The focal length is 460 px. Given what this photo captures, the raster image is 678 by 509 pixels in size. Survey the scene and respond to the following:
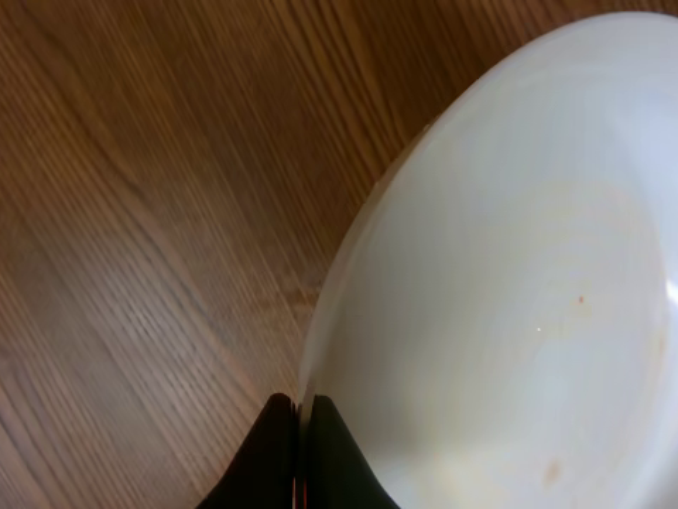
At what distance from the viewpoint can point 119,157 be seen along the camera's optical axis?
0.283 metres

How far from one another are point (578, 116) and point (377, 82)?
18.2 centimetres

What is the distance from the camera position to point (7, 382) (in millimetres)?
317

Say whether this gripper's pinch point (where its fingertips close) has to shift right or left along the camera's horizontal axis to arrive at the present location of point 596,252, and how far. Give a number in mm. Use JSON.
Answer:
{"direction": "right", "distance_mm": 72}

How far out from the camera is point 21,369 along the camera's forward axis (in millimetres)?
315

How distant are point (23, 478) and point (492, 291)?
1.302ft

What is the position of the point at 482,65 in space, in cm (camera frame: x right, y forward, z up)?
(8.2, 27.3, 10.9)

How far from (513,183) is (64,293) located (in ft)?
0.999

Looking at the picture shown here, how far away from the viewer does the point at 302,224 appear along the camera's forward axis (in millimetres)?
292

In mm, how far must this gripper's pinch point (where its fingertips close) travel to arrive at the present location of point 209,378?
243

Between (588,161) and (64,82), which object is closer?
(588,161)

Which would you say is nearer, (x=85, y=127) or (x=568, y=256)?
(x=568, y=256)

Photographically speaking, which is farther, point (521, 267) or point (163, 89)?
point (163, 89)

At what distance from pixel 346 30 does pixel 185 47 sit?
9.7 cm

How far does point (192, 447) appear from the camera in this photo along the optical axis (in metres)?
0.330

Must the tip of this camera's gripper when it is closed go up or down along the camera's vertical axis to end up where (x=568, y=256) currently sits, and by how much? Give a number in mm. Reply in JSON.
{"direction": "up", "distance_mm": 33}

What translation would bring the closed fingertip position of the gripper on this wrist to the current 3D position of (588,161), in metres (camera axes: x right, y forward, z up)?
(0.067, 0.018, 0.056)

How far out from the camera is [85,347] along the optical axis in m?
0.311

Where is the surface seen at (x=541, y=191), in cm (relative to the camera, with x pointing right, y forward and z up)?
(4.7, 11.1, 1.5)

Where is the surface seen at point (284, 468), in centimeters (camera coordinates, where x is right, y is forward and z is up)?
(-0.8, 6.6, -3.1)

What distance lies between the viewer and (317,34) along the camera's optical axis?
269mm

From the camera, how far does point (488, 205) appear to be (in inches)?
4.24

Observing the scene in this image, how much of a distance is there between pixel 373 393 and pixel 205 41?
24.5cm

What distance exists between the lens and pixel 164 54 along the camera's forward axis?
27.0 cm
